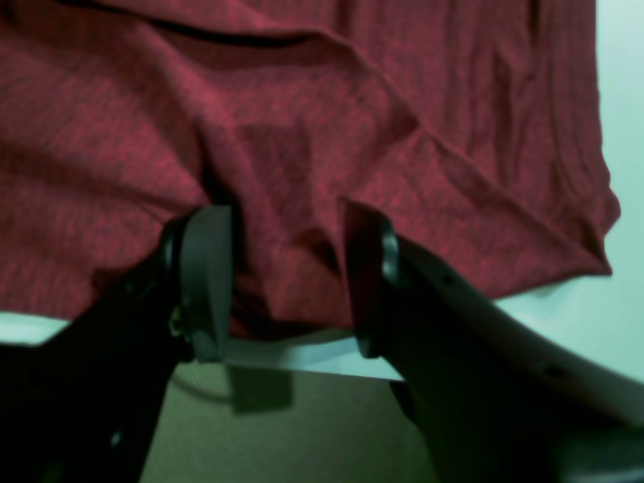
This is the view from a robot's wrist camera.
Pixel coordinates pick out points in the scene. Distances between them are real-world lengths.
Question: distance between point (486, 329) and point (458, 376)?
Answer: 11 millimetres

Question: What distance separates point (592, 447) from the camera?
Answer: 44 millimetres

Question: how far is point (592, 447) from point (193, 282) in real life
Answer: 69 millimetres

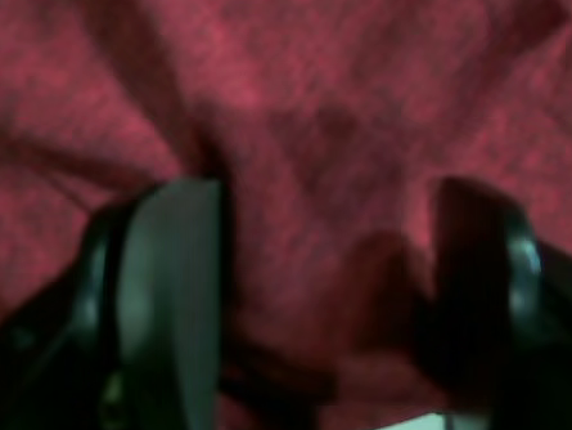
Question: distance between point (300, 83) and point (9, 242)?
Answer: 54 millimetres

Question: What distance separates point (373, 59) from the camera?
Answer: 125 millimetres

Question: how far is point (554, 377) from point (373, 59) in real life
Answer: 67 millimetres

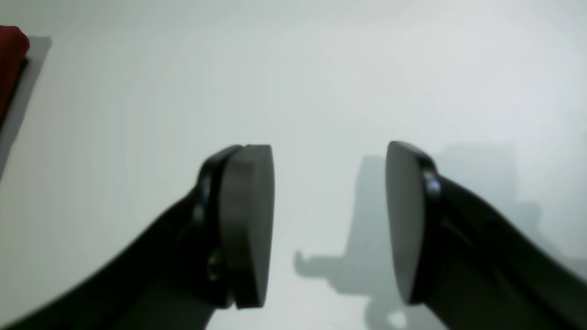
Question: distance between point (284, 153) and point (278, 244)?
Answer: 63 millimetres

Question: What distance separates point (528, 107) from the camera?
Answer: 253 millimetres

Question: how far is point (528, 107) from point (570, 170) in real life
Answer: 50 millimetres

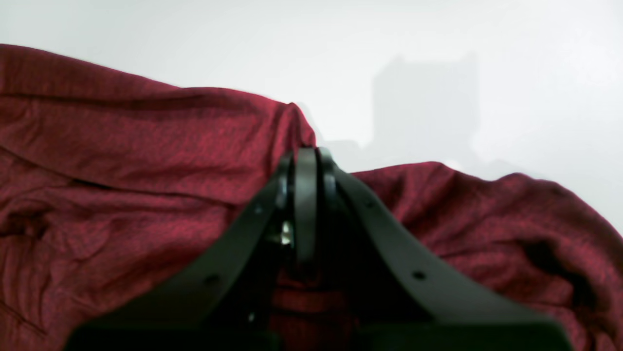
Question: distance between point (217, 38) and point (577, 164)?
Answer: 206 millimetres

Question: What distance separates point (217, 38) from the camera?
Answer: 152 millimetres

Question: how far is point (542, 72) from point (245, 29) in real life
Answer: 159 millimetres

